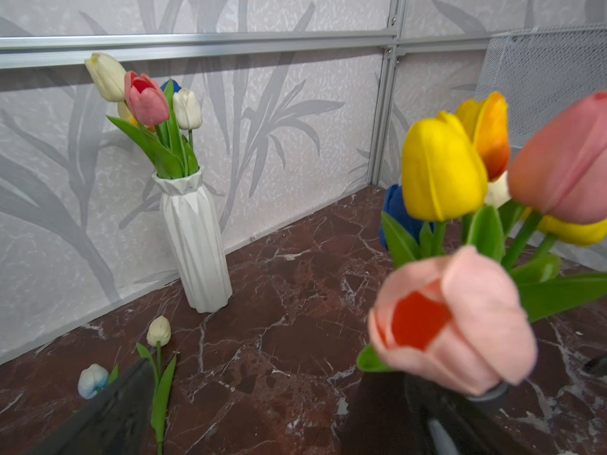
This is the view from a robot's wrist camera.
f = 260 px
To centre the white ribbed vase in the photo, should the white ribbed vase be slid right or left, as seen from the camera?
Right
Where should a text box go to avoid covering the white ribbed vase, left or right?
Right
